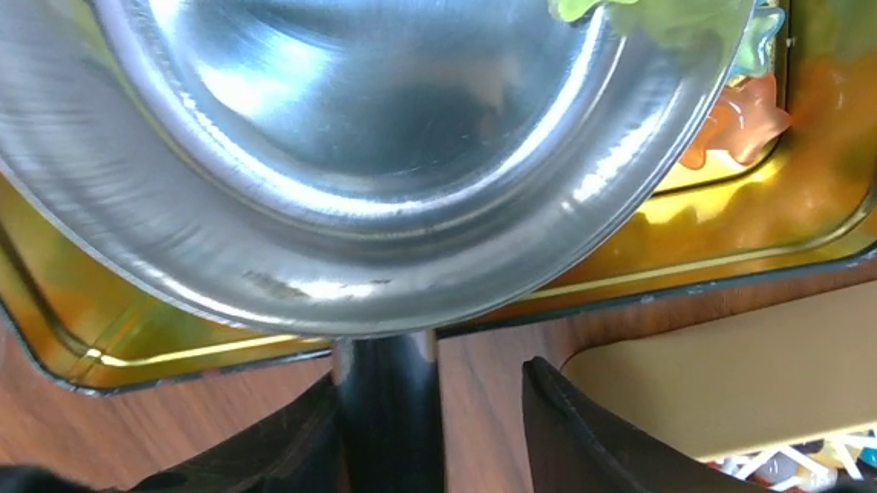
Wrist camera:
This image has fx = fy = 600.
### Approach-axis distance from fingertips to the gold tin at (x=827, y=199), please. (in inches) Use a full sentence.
The forward offset of the gold tin at (x=827, y=199) from the gripper's fingertips along the approach axis is 0.6 in.

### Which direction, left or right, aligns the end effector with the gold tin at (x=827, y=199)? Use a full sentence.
To bring the tool in line with the gold tin at (x=827, y=199), nudge it right.

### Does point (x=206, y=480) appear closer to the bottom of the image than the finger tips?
Yes.

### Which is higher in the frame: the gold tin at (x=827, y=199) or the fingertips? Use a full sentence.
In the frame, the gold tin at (x=827, y=199) appears higher than the fingertips.

